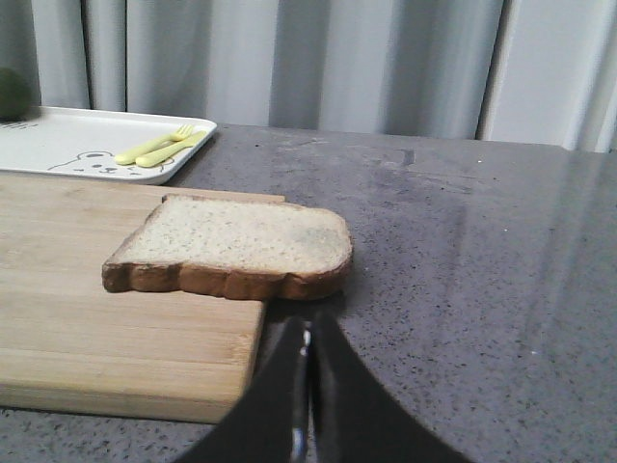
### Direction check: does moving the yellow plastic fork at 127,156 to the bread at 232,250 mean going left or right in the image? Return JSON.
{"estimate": "right"}

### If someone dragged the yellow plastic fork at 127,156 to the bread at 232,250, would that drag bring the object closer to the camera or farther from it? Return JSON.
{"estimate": "closer"}

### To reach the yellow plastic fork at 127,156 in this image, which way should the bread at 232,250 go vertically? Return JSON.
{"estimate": "up"}

